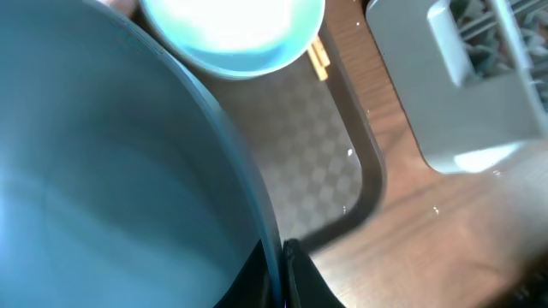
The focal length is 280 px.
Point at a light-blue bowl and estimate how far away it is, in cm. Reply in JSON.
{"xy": [235, 55], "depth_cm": 22.4}
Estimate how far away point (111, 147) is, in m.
0.126
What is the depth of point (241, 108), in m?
0.223
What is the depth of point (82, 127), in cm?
12.6
